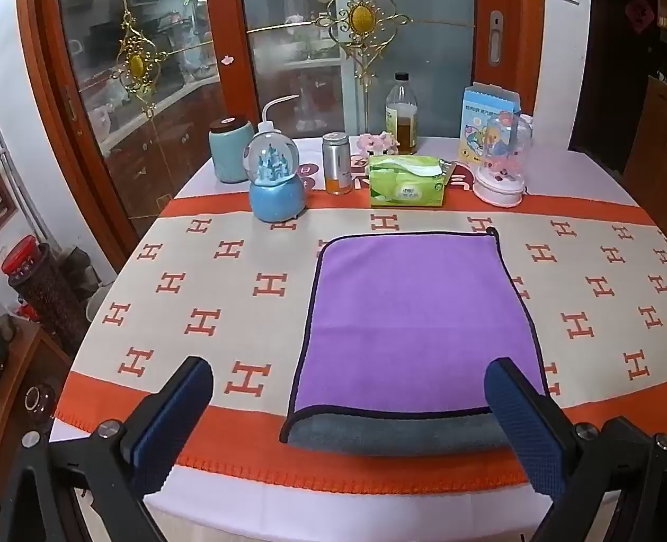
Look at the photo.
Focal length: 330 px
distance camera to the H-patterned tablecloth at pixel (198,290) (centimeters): 47.1
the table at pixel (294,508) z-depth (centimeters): 25.2
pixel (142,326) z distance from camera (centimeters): 42.7
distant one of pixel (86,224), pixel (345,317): pixel (86,224)
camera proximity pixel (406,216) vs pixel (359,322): pixel (359,322)
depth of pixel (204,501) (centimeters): 25.4
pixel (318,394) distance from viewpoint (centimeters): 33.6
